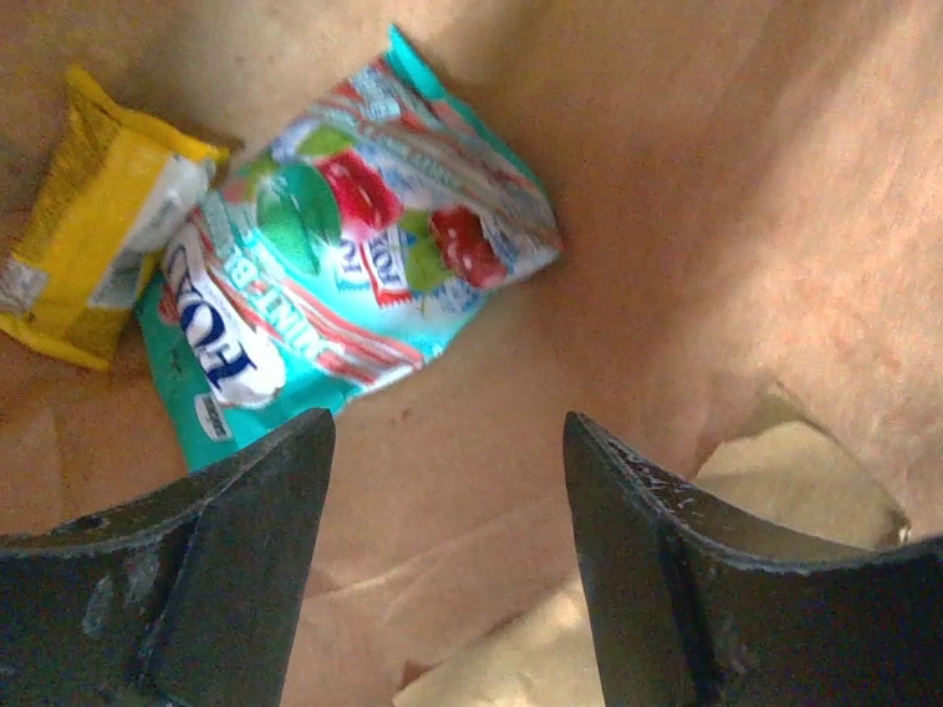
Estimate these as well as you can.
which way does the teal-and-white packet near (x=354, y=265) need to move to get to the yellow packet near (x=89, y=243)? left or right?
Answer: left
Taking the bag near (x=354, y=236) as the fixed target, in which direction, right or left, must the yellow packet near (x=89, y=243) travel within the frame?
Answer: right
